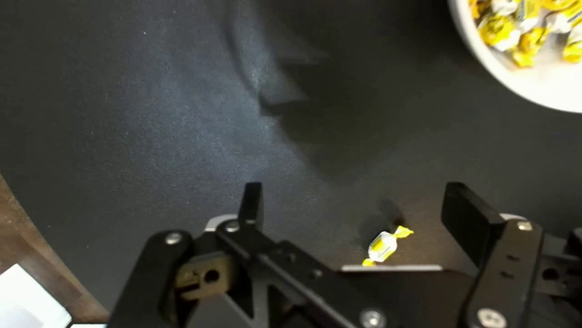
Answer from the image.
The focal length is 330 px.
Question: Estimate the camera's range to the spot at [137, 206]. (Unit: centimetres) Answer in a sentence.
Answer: In this image, the depth of the spot at [137, 206] is roughly 29.9 centimetres.

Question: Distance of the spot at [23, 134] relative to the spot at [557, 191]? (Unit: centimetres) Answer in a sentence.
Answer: The estimated distance from the spot at [23, 134] to the spot at [557, 191] is 45.0 centimetres.

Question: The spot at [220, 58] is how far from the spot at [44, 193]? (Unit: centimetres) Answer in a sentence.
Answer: The distance of the spot at [44, 193] from the spot at [220, 58] is about 20.3 centimetres.

